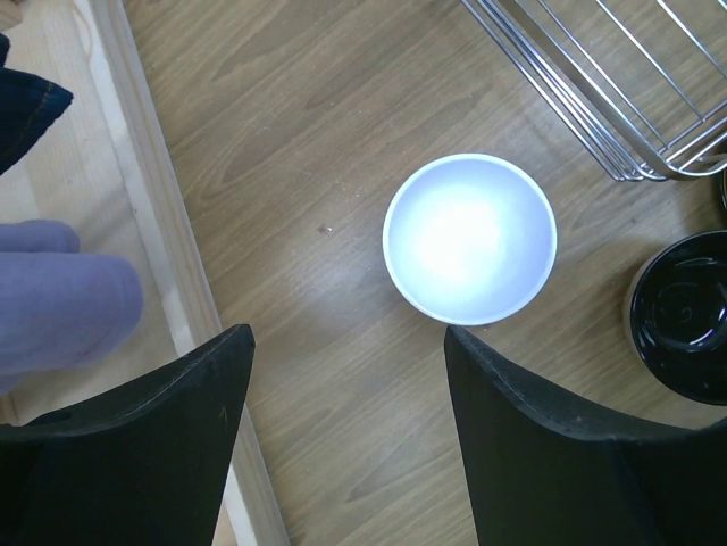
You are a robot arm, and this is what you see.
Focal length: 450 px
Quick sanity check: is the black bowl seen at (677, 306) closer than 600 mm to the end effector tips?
Yes.
